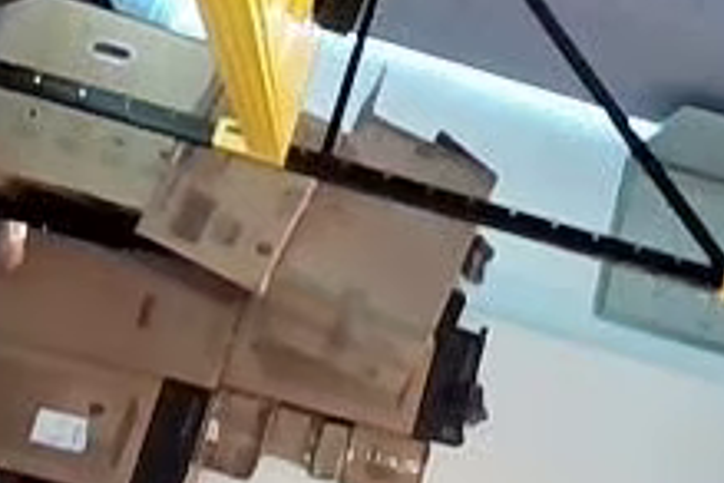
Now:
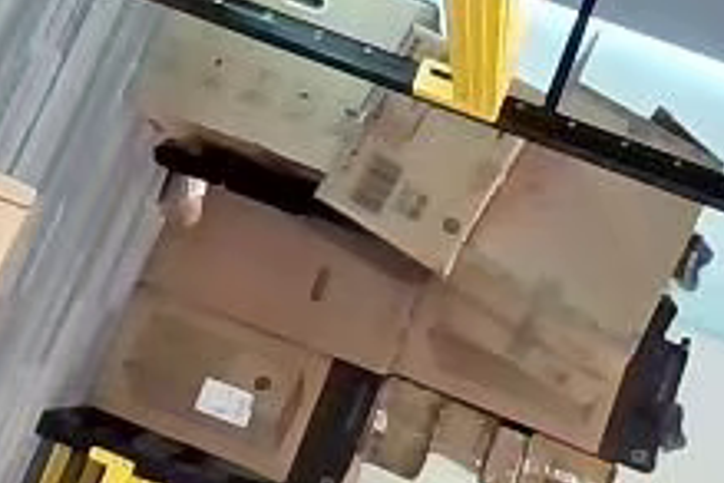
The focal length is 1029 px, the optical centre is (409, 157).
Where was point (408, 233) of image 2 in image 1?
[224, 257]
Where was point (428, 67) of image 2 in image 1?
[223, 125]
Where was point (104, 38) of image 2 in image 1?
out of view
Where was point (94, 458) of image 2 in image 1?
out of view
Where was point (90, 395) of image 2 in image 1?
out of view
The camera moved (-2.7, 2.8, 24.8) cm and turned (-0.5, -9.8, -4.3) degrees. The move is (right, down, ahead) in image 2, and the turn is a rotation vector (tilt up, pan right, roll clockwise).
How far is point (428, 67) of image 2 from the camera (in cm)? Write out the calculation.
In image 1: (223, 125)
Lens distortion: small
Without the rotation = (223, 125) rotated by (0.5, 9.8, 4.3) degrees = (404, 109)
Shift in y = 109 - 67 = 42 px
Pixels from centre = 109 - 157 = -48 px
Depth = (focal length · move down - pixels from centre · move ahead) / shift = (1029 · 2.8 - (-48) · 24.8) / 42 = (2881.2 - (-1190.4)) / 42 = 4071.6 / 42 = 96.9 cm
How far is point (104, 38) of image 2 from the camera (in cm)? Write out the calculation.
In image 1: out of view, so can't triangulate
Depth by eye ≈ 165.6 cm
